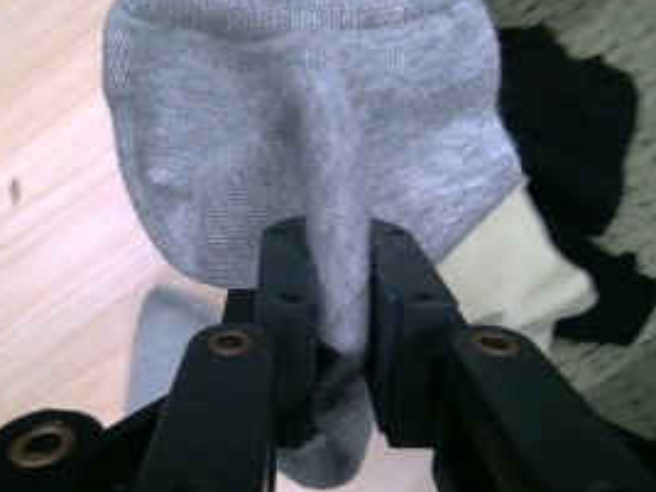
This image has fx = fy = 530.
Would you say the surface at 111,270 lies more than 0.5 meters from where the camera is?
no
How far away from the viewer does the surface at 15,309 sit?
It's 0.299 meters away.
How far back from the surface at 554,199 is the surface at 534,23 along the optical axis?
0.049 meters.
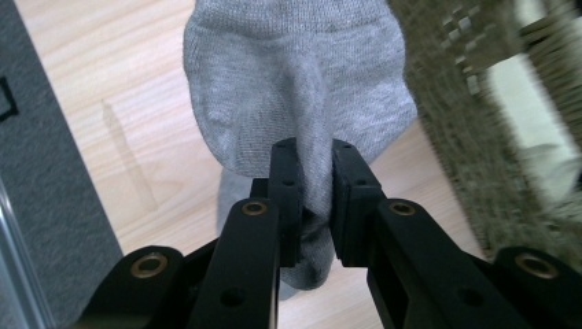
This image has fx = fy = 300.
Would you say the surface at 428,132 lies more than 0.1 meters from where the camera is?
yes
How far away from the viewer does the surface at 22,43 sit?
It's 0.886 meters away.
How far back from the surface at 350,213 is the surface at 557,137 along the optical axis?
0.091 meters.
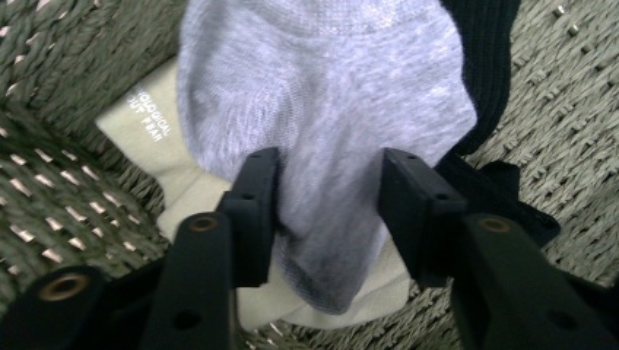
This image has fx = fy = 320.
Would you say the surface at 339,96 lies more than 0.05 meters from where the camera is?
yes
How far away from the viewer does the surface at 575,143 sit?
It's 0.142 meters away.
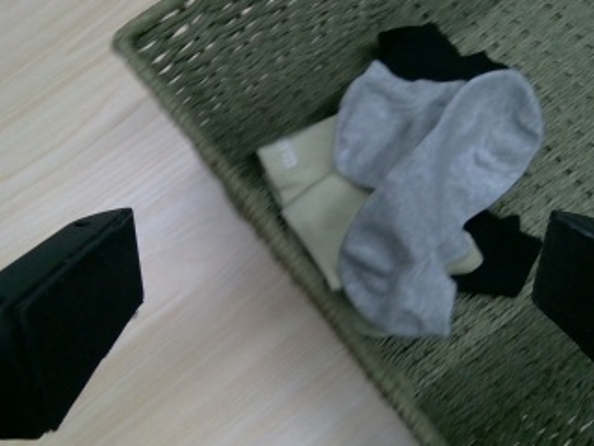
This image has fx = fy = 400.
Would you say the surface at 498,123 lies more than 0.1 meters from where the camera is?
yes
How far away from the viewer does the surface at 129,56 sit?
It's 0.162 meters away.
